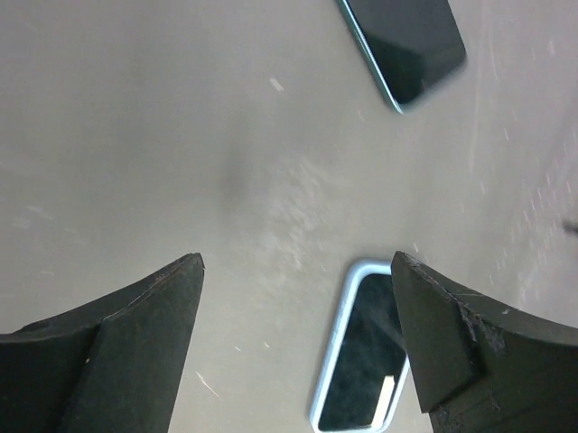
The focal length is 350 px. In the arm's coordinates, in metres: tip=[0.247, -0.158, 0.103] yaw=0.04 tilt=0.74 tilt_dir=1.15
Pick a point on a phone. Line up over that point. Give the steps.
Phone: pixel (410, 42)
Where the gripper would land: (244, 217)
Error right in the picture ≈ 0.119 m
Error up in the picture ≈ 0.115 m
Picture right, in the arm's axes = (cos(yaw), sin(yaw)) = (cos(0.04), sin(0.04)) = (0.999, 0.040)
Picture up, in the arm's axes = (-sin(yaw), cos(yaw)) = (-0.040, 0.999)
Move = error right × picture right + error up × picture up = 0.119 × (0.999, 0.040) + 0.115 × (-0.040, 0.999) = (0.114, 0.120) m
New position = tip + move = (0.247, -0.158) + (0.114, 0.120) = (0.361, -0.038) m
Length of the move = √(0.114² + 0.120²) = 0.166 m
Lined up before the move (within 0.02 m)? 0.166 ≥ 0.02, so no
